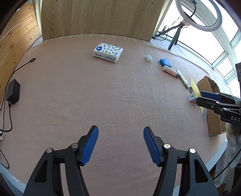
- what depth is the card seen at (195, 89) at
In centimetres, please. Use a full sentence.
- Looking through the camera, the card seen at (195, 89) is about 15.5 cm away.
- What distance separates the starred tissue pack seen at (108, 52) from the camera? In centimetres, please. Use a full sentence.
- From the viewpoint of this photo, the starred tissue pack seen at (108, 52) is 23.0 cm away.
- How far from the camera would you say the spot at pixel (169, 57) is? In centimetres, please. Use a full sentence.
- In this image, the depth of the spot at pixel (169, 57) is roughly 34.3 cm.
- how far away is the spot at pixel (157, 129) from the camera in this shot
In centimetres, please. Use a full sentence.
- Along the camera's viewing axis, the spot at pixel (157, 129) is 19.8 cm out.
